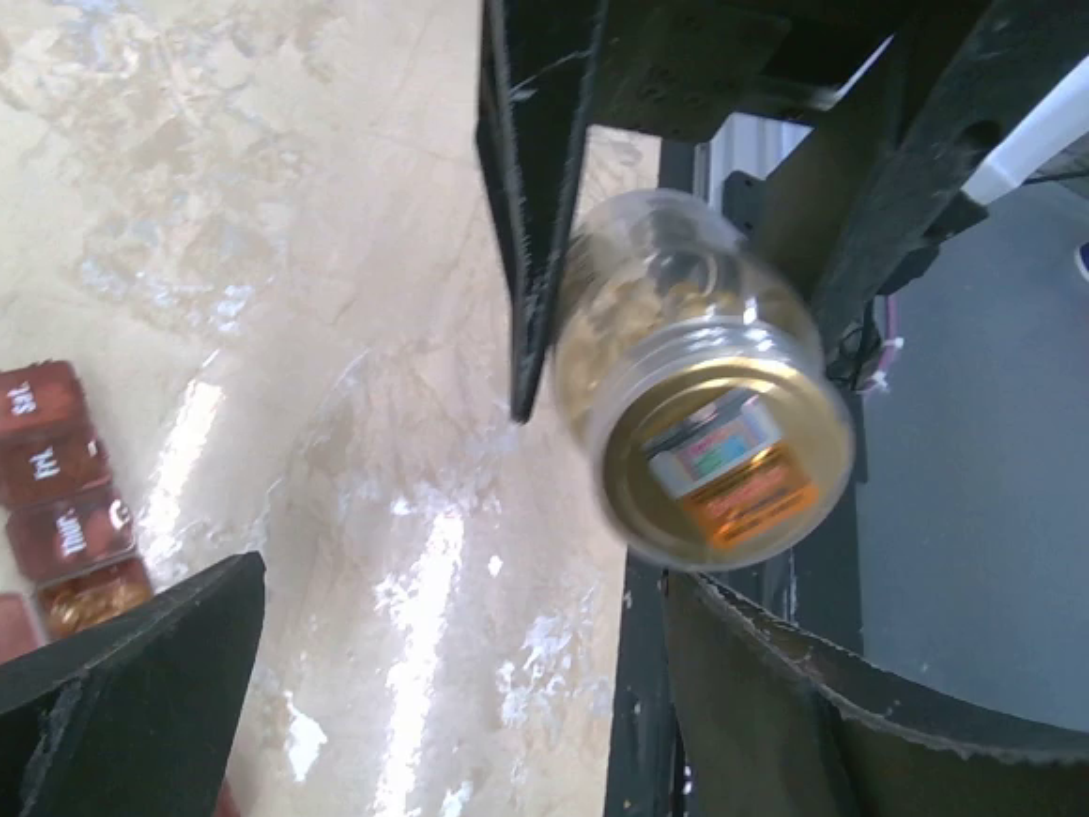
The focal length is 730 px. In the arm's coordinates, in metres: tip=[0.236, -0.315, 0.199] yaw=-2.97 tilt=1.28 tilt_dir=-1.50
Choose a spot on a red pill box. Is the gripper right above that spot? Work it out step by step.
Red pill box: pixel (30, 399)
Where the gripper would land: (332, 682)
Error right in the image ≈ -0.129 m
Error up in the image ≈ 0.097 m
Image right, in the arm's axes = (cos(yaw), sin(yaw)) = (cos(-2.97), sin(-2.97)) = (-0.985, -0.171)
Image up, in the arm's axes = (-sin(yaw), cos(yaw)) = (0.171, -0.985)
Move = error right * image right + error up * image up = -0.129 * (-0.985, -0.171) + 0.097 * (0.171, -0.985) = (0.144, -0.073) m
Goal = tip + move = (0.236, -0.315) + (0.144, -0.073) = (0.380, -0.388) m
Length of the move = sqrt(0.144^2 + (-0.073)^2) = 0.161 m
Lined up (within 0.02 m)? 0.161 >= 0.02, so no
